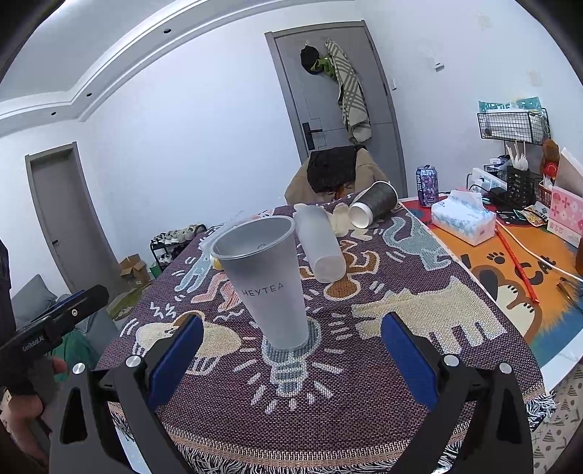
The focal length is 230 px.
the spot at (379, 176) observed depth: 94.1 centimetres
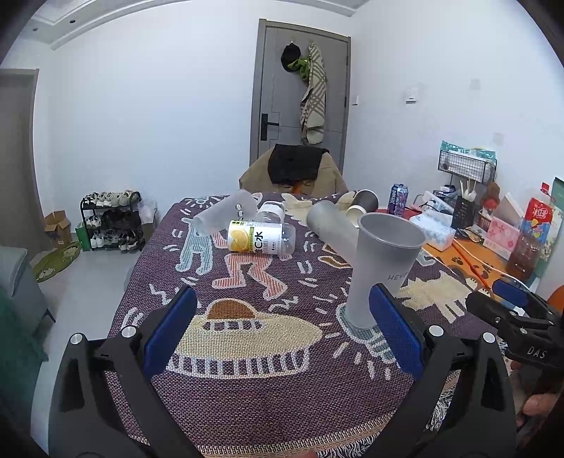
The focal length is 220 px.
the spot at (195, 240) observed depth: 46.9 centimetres
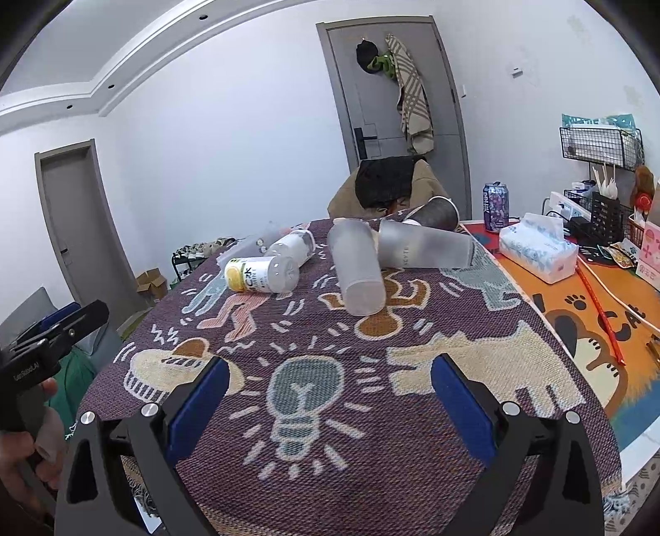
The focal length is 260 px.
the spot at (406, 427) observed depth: 17.3 centimetres
